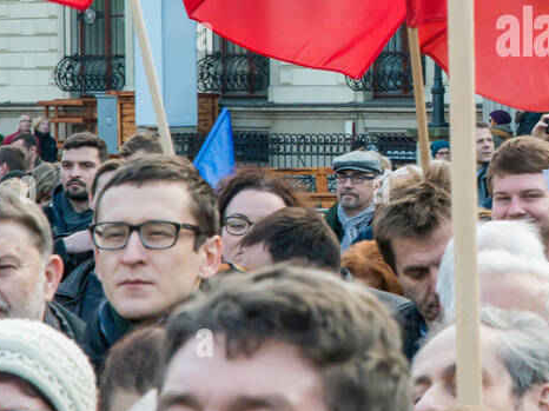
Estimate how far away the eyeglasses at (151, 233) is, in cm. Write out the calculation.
Endpoints: (92, 234), (198, 234)
Physical size ≈ 30.8 cm
Size in the image = 198 - 92 = 106 px
Focal length ≈ 2280 px
Depth = focal length * physical size / size in the image = 2280 * 30.8 / 106 = 662.5 cm
